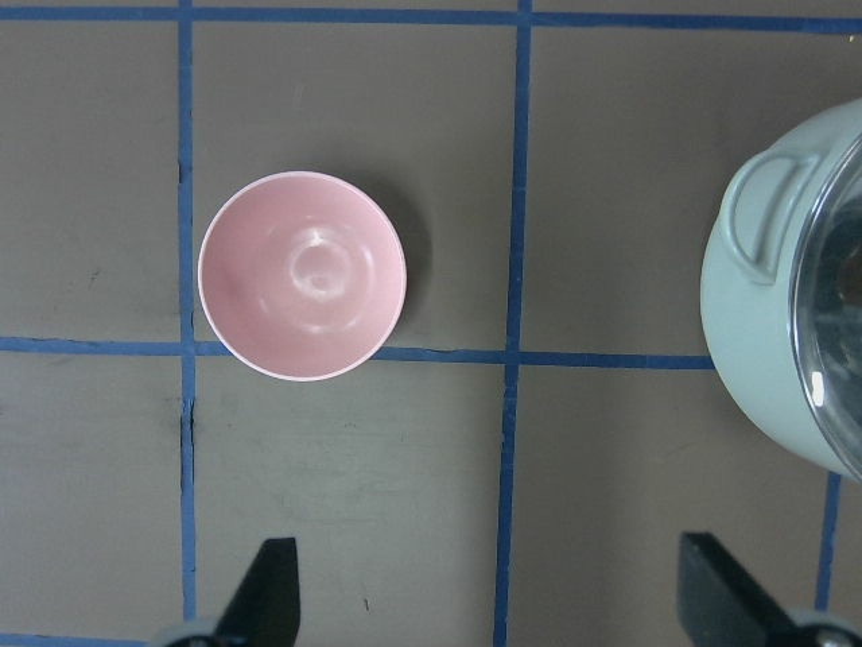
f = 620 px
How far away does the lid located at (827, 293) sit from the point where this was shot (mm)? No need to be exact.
about 403mm
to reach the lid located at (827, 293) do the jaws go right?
yes
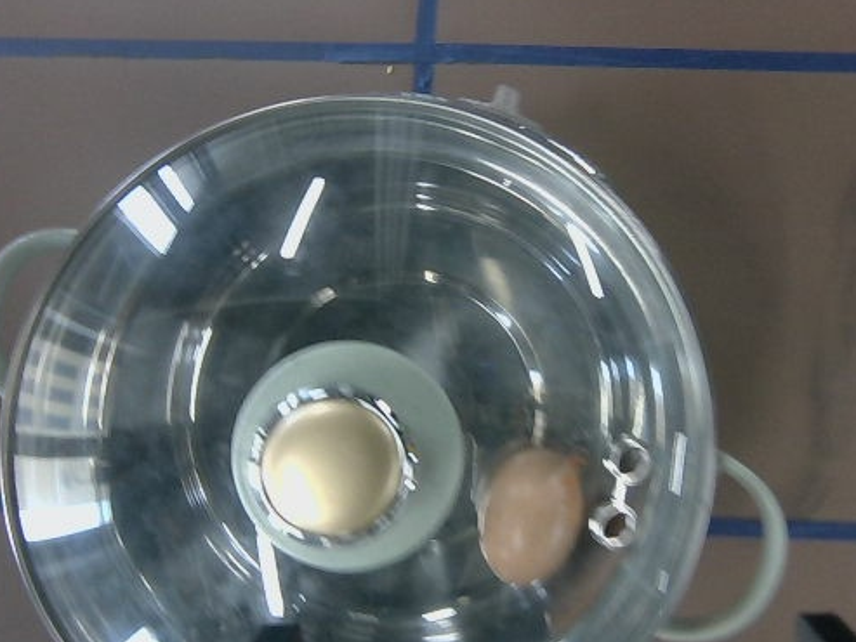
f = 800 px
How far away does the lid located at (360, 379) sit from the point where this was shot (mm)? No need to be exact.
about 231mm
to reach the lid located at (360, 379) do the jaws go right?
no
